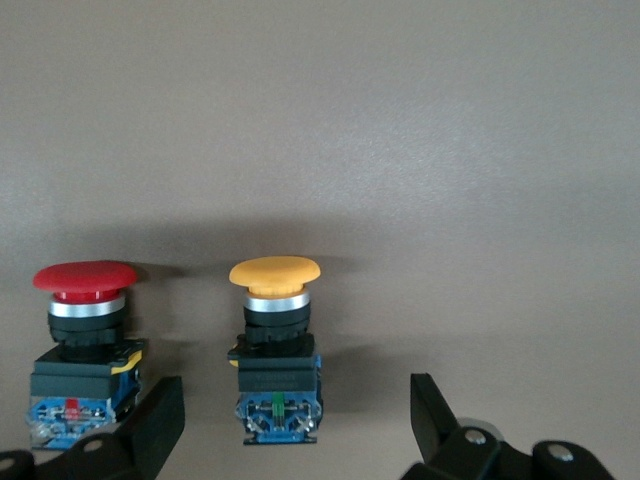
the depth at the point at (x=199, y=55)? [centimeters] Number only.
17.6
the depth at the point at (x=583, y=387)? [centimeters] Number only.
19.3
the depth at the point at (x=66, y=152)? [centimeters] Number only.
18.0
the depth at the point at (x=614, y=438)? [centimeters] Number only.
19.5
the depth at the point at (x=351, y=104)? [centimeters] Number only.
17.9
